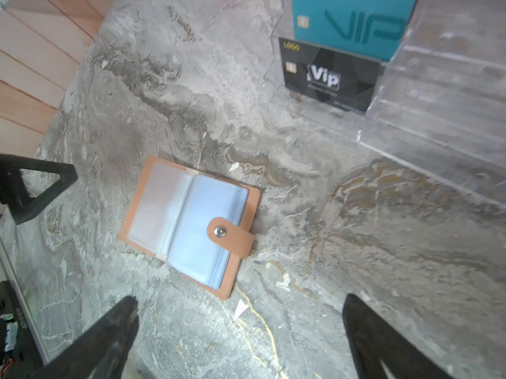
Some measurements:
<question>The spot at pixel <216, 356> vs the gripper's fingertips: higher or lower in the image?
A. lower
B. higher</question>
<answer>A.</answer>
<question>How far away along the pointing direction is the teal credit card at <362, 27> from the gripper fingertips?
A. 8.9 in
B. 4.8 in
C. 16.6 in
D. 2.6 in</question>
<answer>B.</answer>
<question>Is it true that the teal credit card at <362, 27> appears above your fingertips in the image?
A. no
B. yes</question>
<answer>B.</answer>
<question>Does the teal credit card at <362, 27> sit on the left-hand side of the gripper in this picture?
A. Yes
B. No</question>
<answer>B.</answer>
